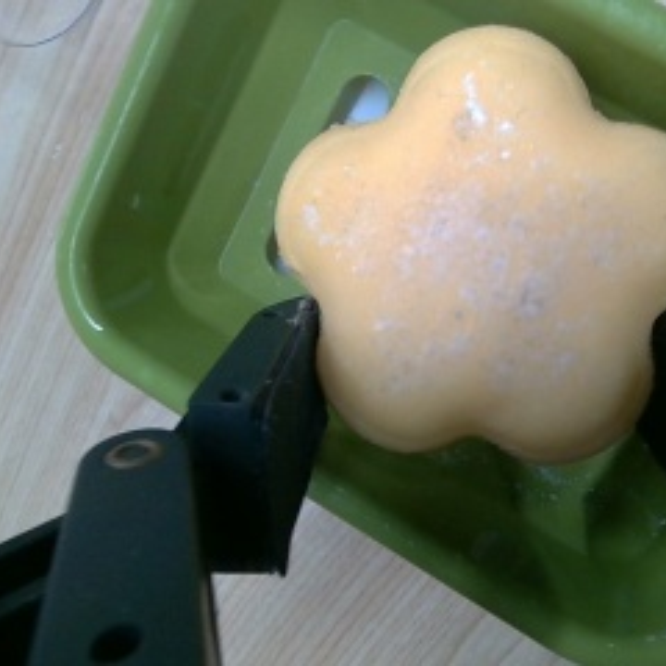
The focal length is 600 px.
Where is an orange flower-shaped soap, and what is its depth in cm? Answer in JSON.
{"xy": [498, 217], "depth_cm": 7.0}
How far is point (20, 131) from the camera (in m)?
0.144
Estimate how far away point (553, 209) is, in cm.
7.0
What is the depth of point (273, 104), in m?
0.113
